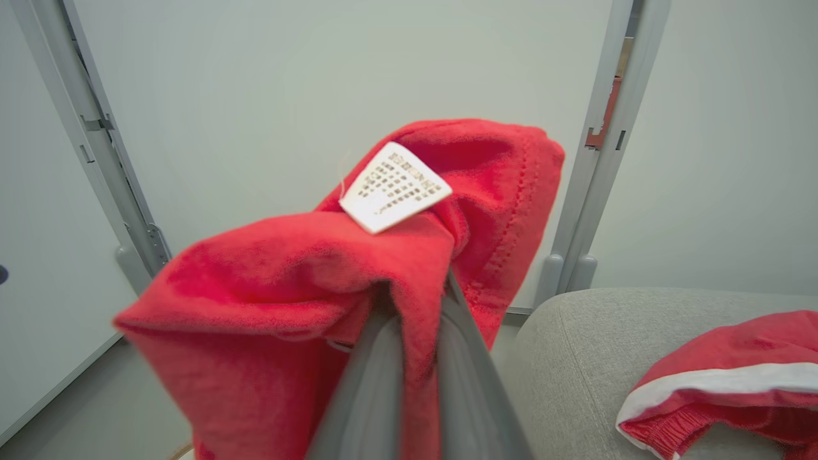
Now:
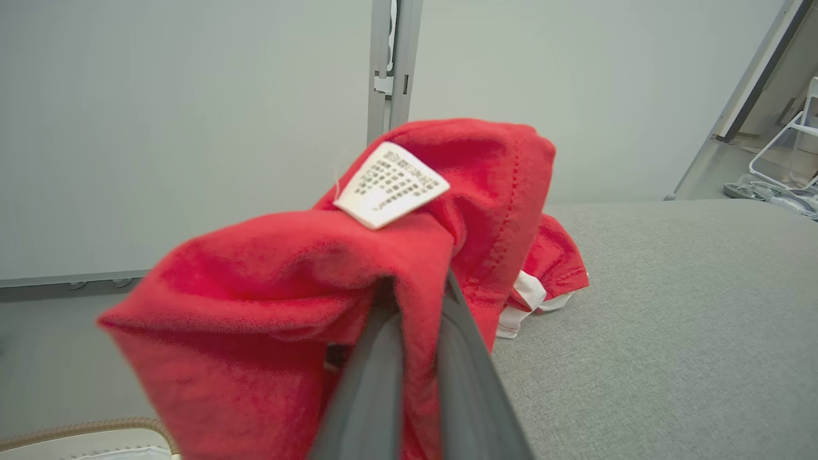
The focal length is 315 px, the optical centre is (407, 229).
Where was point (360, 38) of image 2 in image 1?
[576, 96]
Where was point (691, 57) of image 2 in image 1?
out of view
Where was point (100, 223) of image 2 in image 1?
hidden
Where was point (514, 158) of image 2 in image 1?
moved
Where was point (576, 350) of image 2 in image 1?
out of view
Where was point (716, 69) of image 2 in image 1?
out of view
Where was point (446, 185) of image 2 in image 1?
moved
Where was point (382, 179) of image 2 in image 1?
moved
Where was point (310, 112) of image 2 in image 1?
hidden
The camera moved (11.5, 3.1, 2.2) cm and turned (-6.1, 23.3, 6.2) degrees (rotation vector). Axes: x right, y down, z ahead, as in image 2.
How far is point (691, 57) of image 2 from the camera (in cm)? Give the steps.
In image 1: out of view, so can't triangulate
Depth by eye ≈ 72.6 cm
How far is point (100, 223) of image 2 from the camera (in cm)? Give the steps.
In image 1: hidden, so can't triangulate
Depth by eye ≈ 58.4 cm
